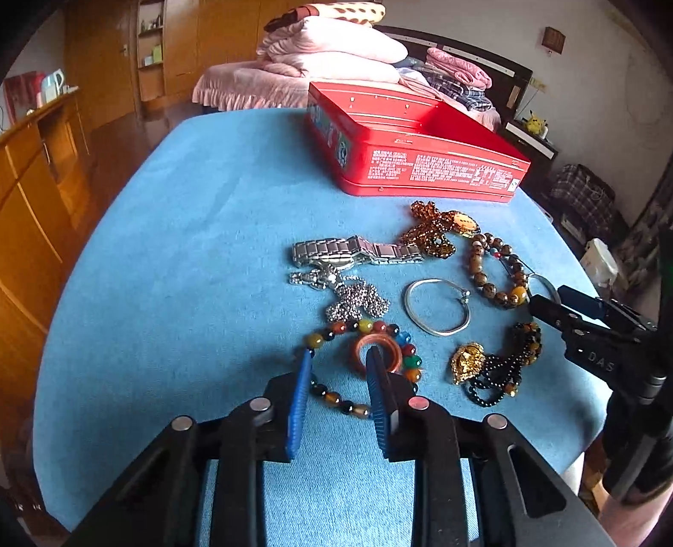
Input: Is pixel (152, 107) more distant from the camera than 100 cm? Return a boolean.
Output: True
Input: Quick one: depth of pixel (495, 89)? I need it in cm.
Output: 162.9 cm or so.
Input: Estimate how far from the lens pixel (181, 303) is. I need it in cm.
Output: About 14.2 cm from the camera.
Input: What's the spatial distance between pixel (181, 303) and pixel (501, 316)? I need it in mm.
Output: Just about 223 mm.
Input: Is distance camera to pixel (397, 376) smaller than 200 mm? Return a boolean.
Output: True
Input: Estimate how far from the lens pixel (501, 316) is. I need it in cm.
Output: Pixel (501, 316) sits about 16.9 cm away.
